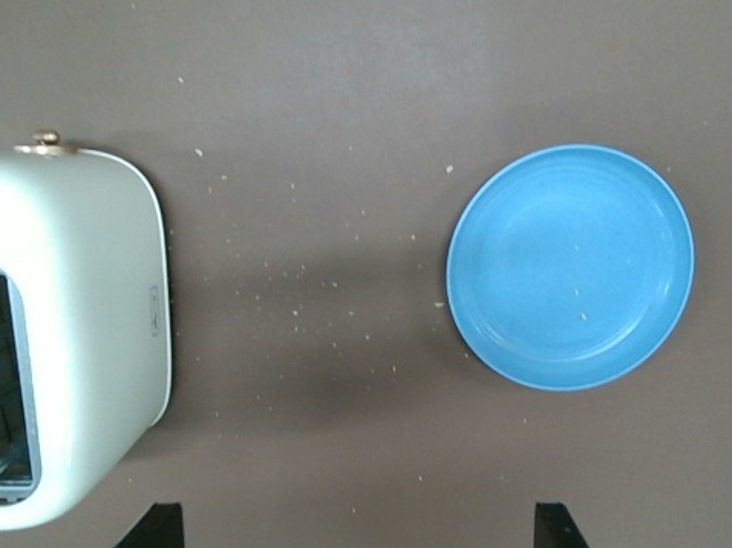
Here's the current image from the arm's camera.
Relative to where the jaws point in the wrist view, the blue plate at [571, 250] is 7 cm up.
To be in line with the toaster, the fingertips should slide 19 cm to the left.
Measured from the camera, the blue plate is 48 cm away.
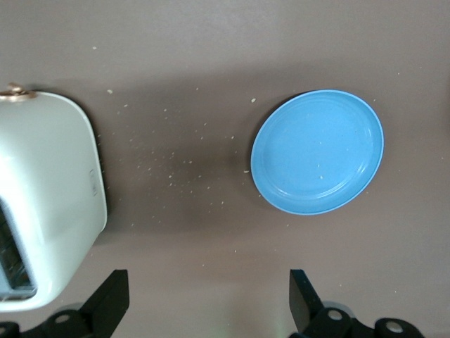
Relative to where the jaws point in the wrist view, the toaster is 3 cm up.
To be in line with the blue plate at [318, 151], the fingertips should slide 15 cm to the right.
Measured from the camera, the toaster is 29 cm away.
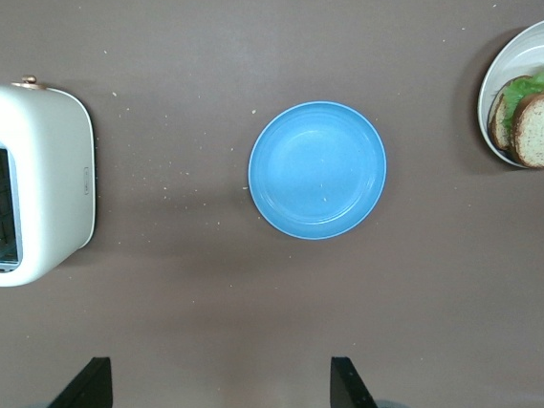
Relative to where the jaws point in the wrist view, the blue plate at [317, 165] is 12 cm up.
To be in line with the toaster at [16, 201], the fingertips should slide 23 cm to the left.
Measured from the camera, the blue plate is 55 cm away.
